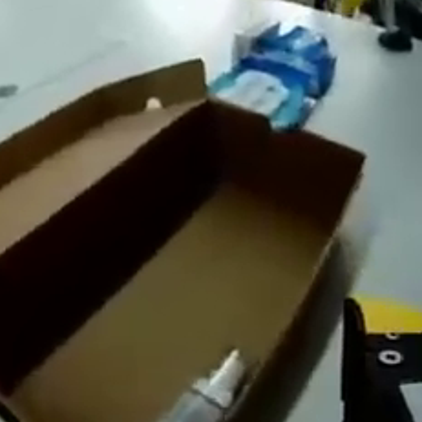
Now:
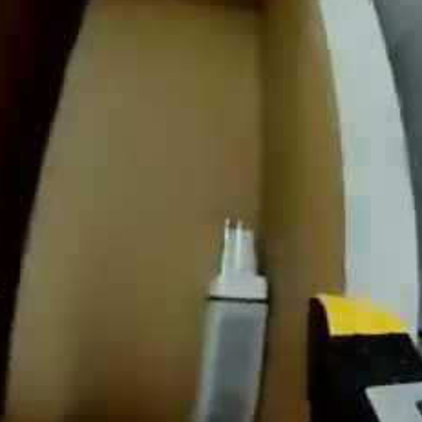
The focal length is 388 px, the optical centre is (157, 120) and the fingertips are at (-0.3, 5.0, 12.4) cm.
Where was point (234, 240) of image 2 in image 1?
[227, 364]
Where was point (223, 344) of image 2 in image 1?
out of view
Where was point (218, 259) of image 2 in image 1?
[211, 371]
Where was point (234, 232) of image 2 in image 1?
[230, 360]
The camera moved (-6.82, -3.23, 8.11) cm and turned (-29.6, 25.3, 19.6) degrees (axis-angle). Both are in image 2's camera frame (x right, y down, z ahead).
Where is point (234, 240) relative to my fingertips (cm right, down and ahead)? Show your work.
Same point in image 1: (227, 364)
Lens distortion: too large to triangulate
Depth ≈ 18.1 cm
Right of the camera ≈ 3.8 cm
Down from the camera ≈ 5.9 cm
Offset = (right, down, depth) - fingertips = (3.8, 5.9, 18.1) - (-0.3, 5.0, 12.4) = (4.1, 0.9, 5.7) cm
Between the fingers? no
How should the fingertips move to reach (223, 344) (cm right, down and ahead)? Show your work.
Same point in image 1: out of view, so can't triangulate
Depth ≈ 15.0 cm
Right of the camera ≈ 3.0 cm
Down from the camera ≈ 9.9 cm
Offset = (right, down, depth) - fingertips = (3.0, 9.9, 15.0) - (-0.3, 5.0, 12.4) = (3.3, 4.9, 2.6) cm
Between the fingers? no
